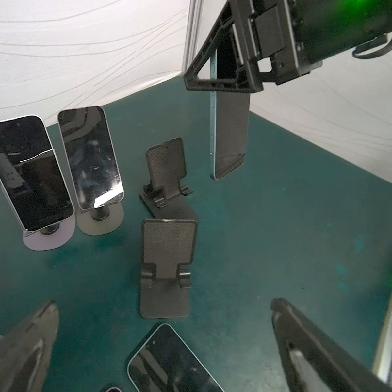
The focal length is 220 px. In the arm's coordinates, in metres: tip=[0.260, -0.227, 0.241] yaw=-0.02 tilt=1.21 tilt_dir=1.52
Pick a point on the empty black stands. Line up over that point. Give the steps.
Empty black stands: at (166, 166)
Going straight down, the gripper lands at: (149, 371)
Error right in the image ≈ 0.018 m
Error up in the image ≈ 0.240 m
Image right, in the arm's axes = (cos(yaw), sin(yaw)) = (cos(-0.02), sin(-0.02)) = (1.000, -0.020)
Image up, in the arm's axes = (-sin(yaw), cos(yaw)) = (0.020, 1.000)
Move = error right × image right + error up × image up = 0.018 × (1.000, -0.020) + 0.240 × (0.020, 1.000) = (0.023, 0.240) m
New position = tip + move = (0.260, -0.227) + (0.023, 0.240) = (0.283, 0.013) m
Length of the move = √(0.023² + 0.240²) = 0.241 m
Lined up to begin with (within 0.02 m)? 0.241 ≥ 0.02, so no
